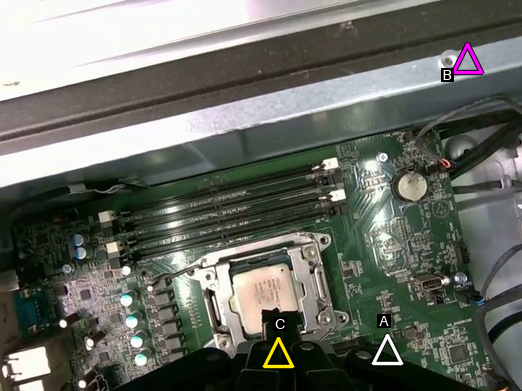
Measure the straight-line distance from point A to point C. Approximately 15.5 centimetres.
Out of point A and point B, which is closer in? Should be point B.
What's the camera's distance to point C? Estimated at 10.5 centimetres.
